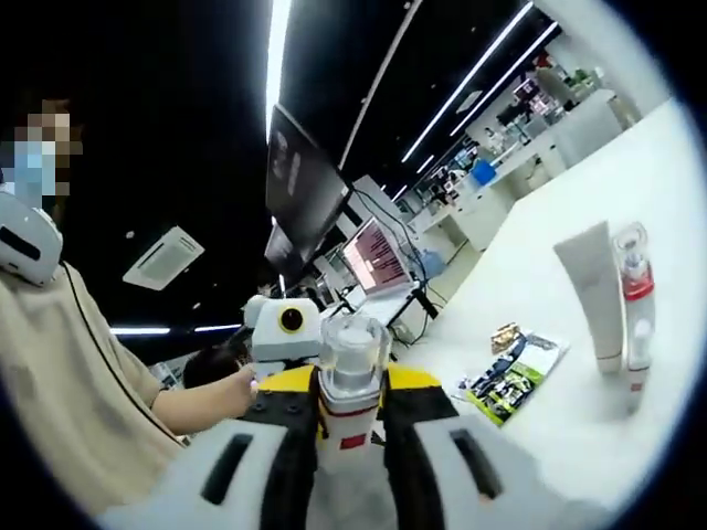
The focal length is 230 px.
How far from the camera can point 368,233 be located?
721 millimetres

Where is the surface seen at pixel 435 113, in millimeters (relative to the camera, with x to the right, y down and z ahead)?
(1747, -3129, 3846)

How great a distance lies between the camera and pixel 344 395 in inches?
3.54

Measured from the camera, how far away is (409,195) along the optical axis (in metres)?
5.04

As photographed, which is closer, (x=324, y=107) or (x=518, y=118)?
(x=324, y=107)

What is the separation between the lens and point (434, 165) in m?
4.89

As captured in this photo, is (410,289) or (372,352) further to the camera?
(410,289)

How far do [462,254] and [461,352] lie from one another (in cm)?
339.9

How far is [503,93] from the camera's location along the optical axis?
10.032ft

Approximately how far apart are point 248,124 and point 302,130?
179.5cm

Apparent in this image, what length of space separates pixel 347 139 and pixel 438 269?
2.50m

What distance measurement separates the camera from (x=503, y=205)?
2.19 meters

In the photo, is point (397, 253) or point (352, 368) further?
point (397, 253)

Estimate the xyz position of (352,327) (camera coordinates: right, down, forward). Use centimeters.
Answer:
(0.1, 2.9, 10.3)

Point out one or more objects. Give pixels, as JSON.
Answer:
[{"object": "clear cap", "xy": [354, 348]}, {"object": "red-banded spray bottle", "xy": [633, 293]}, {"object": "white tube", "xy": [589, 289]}]

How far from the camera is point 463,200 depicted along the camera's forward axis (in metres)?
2.69

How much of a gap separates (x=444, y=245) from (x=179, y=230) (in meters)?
3.80

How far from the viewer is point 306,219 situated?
2.479 feet
